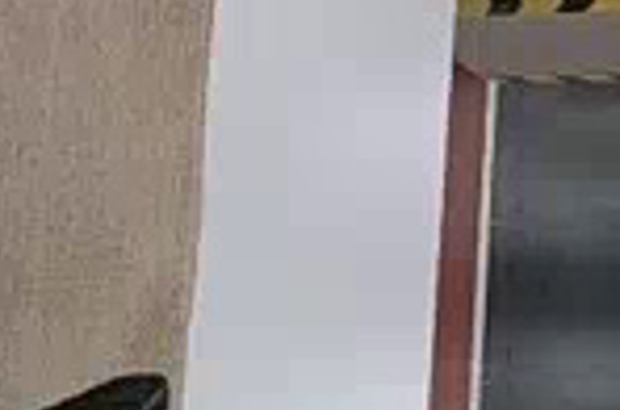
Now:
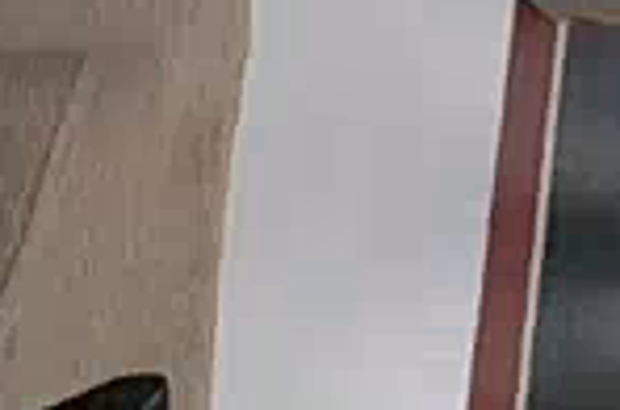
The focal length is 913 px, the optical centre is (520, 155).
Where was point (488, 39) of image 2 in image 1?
[421, 160]
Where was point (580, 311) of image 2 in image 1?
[526, 362]
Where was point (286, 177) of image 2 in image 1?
[236, 332]
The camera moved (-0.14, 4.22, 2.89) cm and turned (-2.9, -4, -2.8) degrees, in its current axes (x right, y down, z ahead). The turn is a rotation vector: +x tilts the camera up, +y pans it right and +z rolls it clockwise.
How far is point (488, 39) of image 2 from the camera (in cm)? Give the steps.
In image 1: (421, 160)
Lens distortion: small
Corrected for the turn = (421, 160) rotated by (2.9, 4, 2.8) degrees = (486, 111)
Parallax in y = 111 − 39 = 72 px
Pixels from centre = 111 − 155 = -44 px
Depth = (focal length × move down − pixels from centre × move ahead) / parallax = (913 × 4.22 − (-44) × 2.89) / 72 = (3852.86 − (-127.16)) / 72 = 3980.02 / 72 = 55.3 cm
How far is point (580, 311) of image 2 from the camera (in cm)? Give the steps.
In image 1: (526, 362)
Lens distortion: small
Corrected for the turn = (526, 362) rotated by (2.9, 4, 2.8) degrees = (581, 316)
Parallax in y = 316 − 311 = 5 px, too small to triangulate
Depth ≈ 384.9 cm
